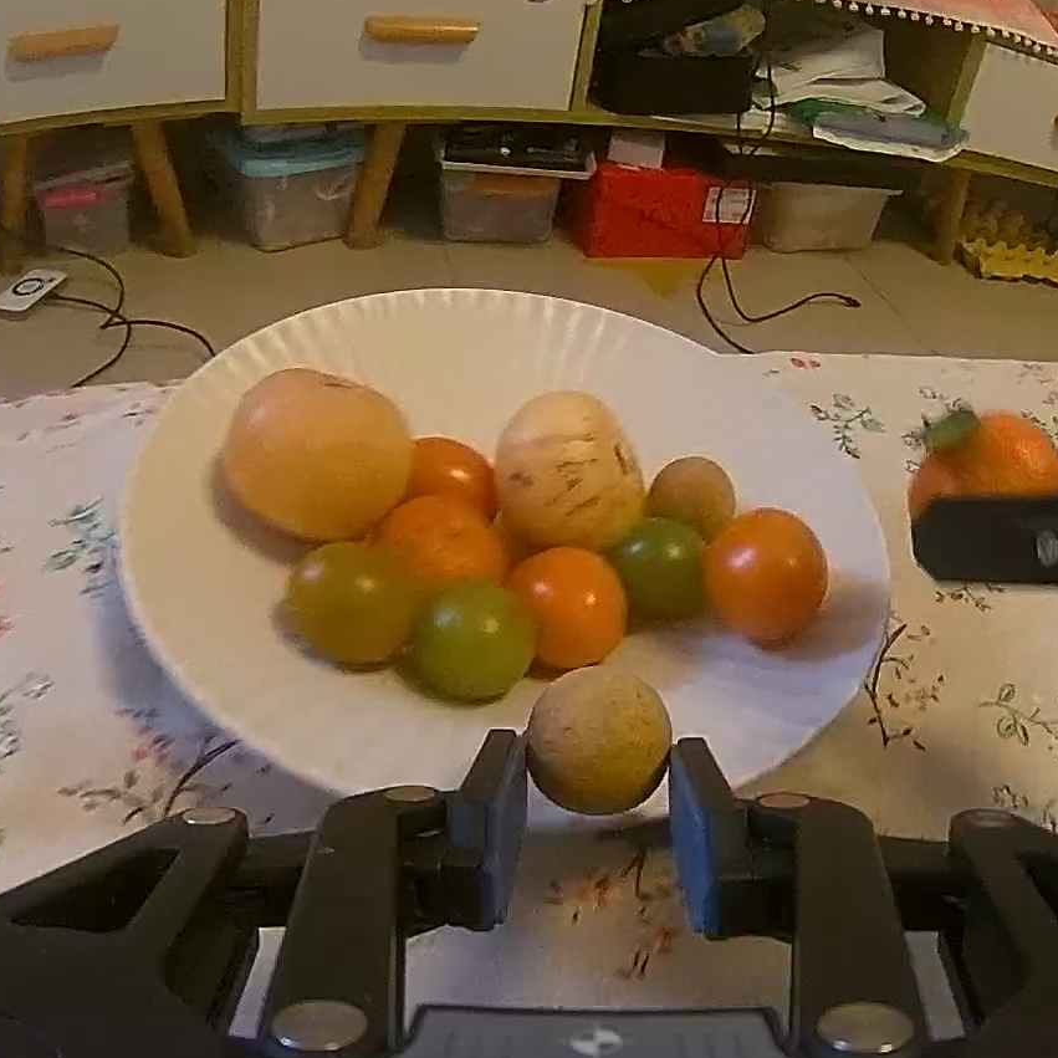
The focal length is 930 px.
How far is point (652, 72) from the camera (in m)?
0.98
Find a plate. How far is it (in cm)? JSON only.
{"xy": [786, 714], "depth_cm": 21.3}
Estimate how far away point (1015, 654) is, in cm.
28.7
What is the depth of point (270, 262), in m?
1.03
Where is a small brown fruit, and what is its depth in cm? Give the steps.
Pixel: (599, 741)
Edge pixels: (599, 664), (599, 816)
Apparent span = 816 − 664 = 152 px
Physical span ≈ 2.6 cm
Depth = focal length × physical span ÷ apparent span = 930 × 2.6 ÷ 152 = 15.9 cm
